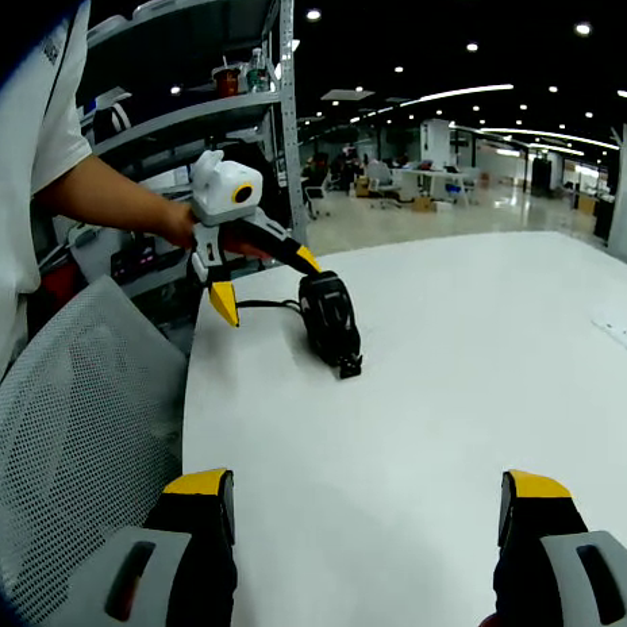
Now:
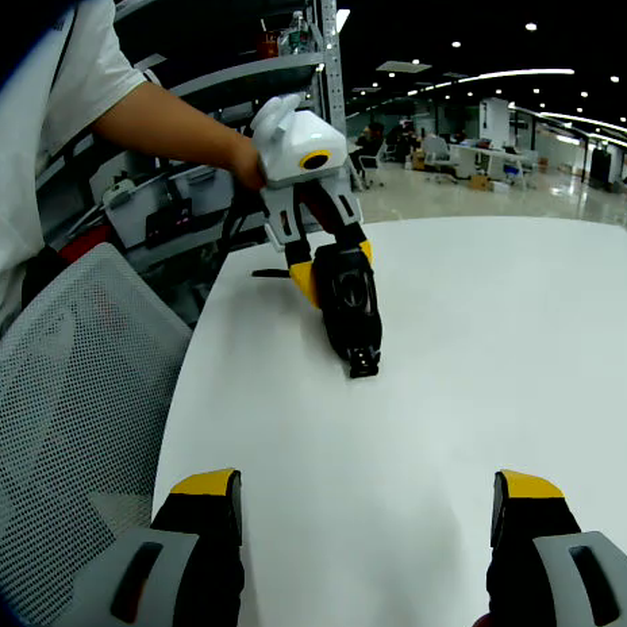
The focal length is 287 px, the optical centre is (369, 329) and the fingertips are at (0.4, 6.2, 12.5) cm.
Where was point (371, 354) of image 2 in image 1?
[354, 358]
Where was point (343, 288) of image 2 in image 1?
[329, 307]
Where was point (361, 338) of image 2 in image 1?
[343, 349]
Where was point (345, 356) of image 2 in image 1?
[332, 362]
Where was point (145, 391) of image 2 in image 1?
[152, 413]
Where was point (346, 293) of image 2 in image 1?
[332, 311]
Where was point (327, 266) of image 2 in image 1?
[310, 292]
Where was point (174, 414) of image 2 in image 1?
[187, 430]
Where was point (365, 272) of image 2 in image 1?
[344, 293]
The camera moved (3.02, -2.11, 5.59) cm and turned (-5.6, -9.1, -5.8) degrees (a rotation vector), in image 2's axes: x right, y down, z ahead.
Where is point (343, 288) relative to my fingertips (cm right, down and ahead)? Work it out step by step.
In image 1: (329, 307)
Lens distortion: small
Without the rotation = (329, 307) rotated by (5.6, 9.1, 5.8) degrees = (378, 277)
Parallax in x = 378 − 343 = 35 px
Pixels from centre = 378 − 369 = 9 px
Depth = (focal length × move right − pixels from centre × move ahead) / parallax = (287 × 3.02 − 9 × 5.59) / 35 = (866.74 − 50.31) / 35 = 816.43 / 35 = 23.3 cm
Right of the camera = (x − centre x) × depth / focal length = (343 − 369) × 23.3 / 287 = -2.1 cm
Down from the camera = (y − centre y) × depth / focal length = (288 − 329) × 23.3 / 287 = -3.3 cm
From the fingertips = (right, down, depth) − fingertips = (-2.1, -3.3, 23.3) − (0.4, 6.2, 12.5) = (-2.5, -9.5, 10.8) cm
If I closed now, would that point be between the fingertips? no
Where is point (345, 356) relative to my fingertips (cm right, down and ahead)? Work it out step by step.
In image 1: (332, 362)
Lens distortion: small
Without the rotation = (332, 362) rotated by (5.6, 9.1, 5.8) degrees = (376, 332)
Parallax in x = 376 − 345 = 31 px
Pixels from centre = 376 − 369 = 7 px
Depth = (focal length × move right − pixels from centre × move ahead) / parallax = (287 × 3.02 − 7 × 5.59) / 31 = (866.74 − 39.13) / 31 = 827.61 / 31 = 26.7 cm
Right of the camera = (x − centre x) × depth / focal length = (345 − 369) × 26.7 / 287 = -2.2 cm
Down from the camera = (y − centre y) × depth / focal length = (356 − 329) × 26.7 / 287 = 2.5 cm
From the fingertips = (right, down, depth) − fingertips = (-2.2, 2.5, 26.7) − (0.4, 6.2, 12.5) = (-2.6, -3.7, 14.2) cm
If I closed now, would that point be between the fingertips? no
